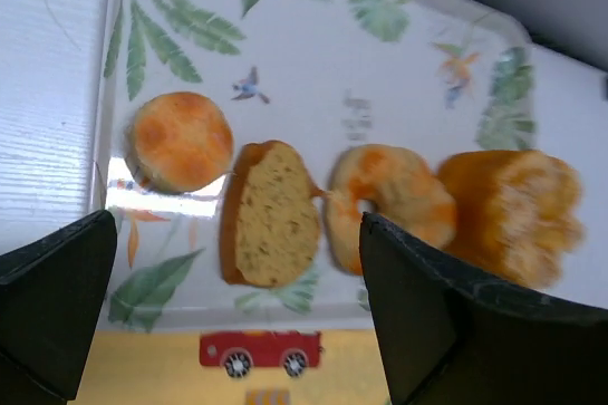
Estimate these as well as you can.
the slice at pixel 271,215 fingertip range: 16.2 cm.
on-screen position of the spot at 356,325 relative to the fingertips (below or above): Below.
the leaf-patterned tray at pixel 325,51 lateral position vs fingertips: Right by 6.6 cm.
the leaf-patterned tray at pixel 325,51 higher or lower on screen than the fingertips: Higher.
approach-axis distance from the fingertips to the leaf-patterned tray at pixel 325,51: 23.4 cm.
